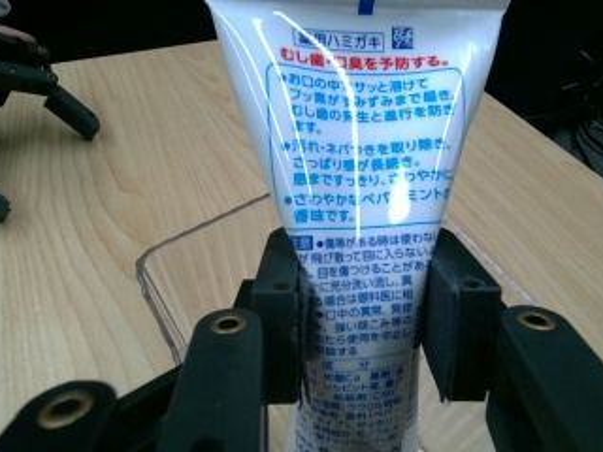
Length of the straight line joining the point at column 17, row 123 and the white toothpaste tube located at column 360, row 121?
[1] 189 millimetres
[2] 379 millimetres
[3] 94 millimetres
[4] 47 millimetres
[2] 379 millimetres
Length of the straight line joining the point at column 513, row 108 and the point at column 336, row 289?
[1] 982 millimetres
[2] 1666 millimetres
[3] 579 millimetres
[2] 1666 millimetres
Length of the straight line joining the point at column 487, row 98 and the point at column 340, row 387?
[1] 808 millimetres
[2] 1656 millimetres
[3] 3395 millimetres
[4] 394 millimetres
[4] 394 millimetres
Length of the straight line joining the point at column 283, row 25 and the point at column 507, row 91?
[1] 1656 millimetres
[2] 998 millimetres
[1] 1656 millimetres
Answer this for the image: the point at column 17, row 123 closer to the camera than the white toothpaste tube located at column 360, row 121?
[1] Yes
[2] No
[2] No
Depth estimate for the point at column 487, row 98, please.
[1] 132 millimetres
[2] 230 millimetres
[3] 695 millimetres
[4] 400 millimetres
[4] 400 millimetres
